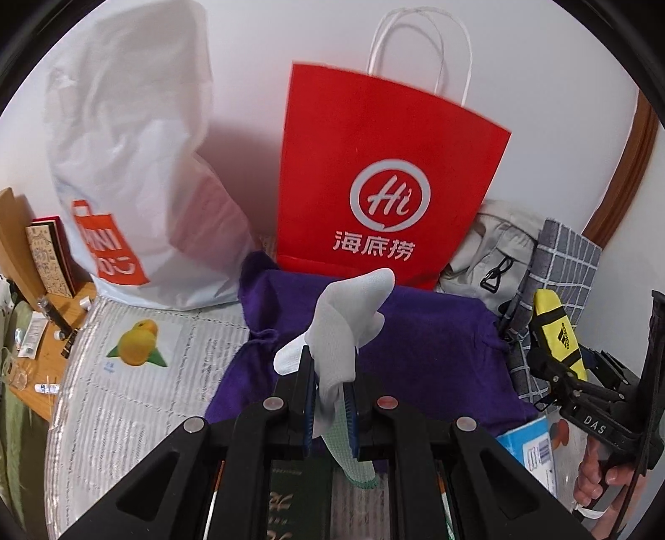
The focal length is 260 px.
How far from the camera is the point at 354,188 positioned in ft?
0.809

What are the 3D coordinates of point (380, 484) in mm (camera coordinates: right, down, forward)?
(49, 211, 186)

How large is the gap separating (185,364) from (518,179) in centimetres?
57.6

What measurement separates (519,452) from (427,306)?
0.234 metres

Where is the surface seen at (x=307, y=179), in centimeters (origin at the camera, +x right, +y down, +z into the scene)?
(-2.4, -8.9, 24.1)

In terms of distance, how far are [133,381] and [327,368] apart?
25.5cm

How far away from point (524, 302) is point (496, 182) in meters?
0.211

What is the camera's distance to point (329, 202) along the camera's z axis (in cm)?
25.8

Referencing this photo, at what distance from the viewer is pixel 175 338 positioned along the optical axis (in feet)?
0.828

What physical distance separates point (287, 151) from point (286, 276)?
5.90 inches

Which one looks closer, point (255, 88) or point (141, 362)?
point (141, 362)

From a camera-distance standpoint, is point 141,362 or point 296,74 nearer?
point 296,74

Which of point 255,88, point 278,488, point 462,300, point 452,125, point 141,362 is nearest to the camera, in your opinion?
point 278,488

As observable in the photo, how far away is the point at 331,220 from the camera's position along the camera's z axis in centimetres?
27.3

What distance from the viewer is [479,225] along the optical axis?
31.8 centimetres

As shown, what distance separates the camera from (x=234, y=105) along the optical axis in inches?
10.72

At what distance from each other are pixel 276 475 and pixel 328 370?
4.66 inches

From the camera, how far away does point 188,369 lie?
233mm

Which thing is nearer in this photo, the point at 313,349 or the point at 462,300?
the point at 313,349

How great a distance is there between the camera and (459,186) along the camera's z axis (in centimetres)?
24.2

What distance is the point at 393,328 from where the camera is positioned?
0.323 metres

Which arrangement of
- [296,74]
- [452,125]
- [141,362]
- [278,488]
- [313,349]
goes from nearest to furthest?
1. [313,349]
2. [278,488]
3. [296,74]
4. [452,125]
5. [141,362]

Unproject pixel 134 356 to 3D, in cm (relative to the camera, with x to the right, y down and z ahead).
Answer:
(-23.0, 9.5, 22.1)
